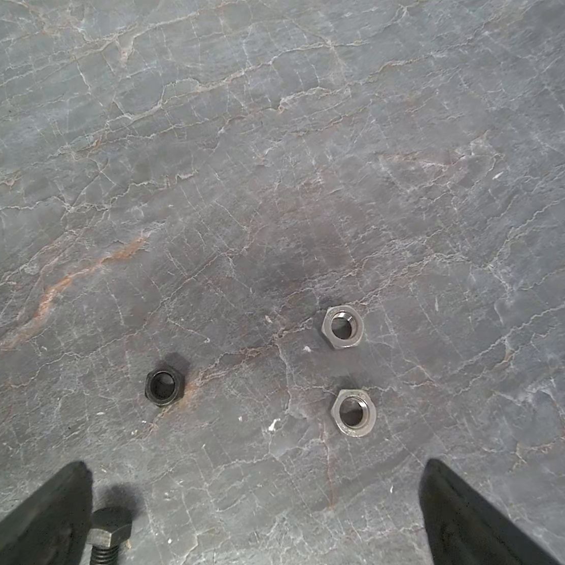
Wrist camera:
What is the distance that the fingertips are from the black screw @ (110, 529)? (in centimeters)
12.6 cm.
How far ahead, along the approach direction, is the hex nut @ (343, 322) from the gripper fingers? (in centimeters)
12.1 cm.
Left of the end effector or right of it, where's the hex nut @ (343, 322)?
Right.
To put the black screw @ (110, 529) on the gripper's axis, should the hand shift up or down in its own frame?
Down.
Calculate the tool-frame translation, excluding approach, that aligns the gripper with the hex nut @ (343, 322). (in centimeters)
5.7 cm right / 2.5 cm down.
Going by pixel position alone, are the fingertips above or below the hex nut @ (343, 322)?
Below.
